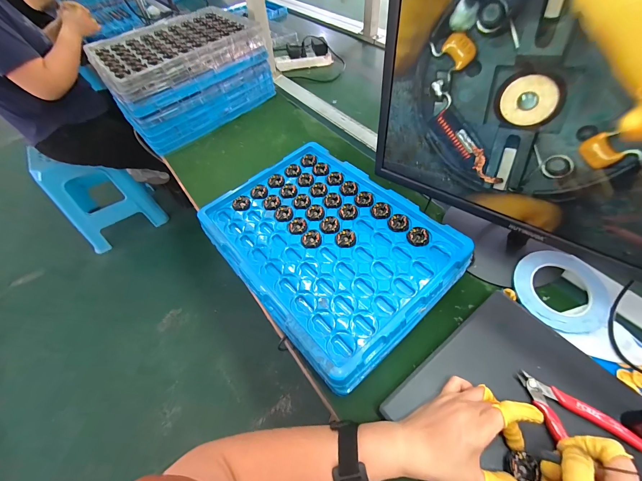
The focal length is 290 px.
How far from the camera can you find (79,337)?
130.7 centimetres

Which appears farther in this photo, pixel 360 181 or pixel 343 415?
pixel 360 181

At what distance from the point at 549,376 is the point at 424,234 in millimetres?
231

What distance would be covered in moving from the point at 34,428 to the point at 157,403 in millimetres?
479

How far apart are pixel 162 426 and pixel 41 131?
1.159 meters

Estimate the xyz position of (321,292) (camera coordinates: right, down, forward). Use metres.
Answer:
(0.001, 0.073, 0.406)

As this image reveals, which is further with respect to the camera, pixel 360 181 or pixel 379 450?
pixel 360 181

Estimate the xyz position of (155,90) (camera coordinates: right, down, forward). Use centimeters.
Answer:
(-36.9, -33.6, 63.7)

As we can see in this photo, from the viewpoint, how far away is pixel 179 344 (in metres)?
1.187

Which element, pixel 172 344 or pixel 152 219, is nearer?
pixel 172 344

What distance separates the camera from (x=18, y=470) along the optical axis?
3.324 feet

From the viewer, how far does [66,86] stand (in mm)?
1047

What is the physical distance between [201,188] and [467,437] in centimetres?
63.0

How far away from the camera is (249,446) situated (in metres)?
0.310

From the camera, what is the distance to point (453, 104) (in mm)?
365

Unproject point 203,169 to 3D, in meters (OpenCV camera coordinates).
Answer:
(-0.276, -0.167, 0.668)

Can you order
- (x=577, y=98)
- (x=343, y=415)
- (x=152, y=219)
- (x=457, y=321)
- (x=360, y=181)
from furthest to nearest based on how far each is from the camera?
(x=152, y=219) > (x=360, y=181) > (x=457, y=321) > (x=343, y=415) > (x=577, y=98)

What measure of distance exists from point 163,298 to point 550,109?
6.309 ft

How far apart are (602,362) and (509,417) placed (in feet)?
0.650

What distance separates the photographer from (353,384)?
353mm

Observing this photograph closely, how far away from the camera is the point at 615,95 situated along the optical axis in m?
0.266

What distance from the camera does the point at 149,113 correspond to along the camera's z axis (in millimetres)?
656

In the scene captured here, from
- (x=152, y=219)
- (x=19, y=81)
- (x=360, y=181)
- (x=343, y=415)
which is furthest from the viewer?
(x=152, y=219)
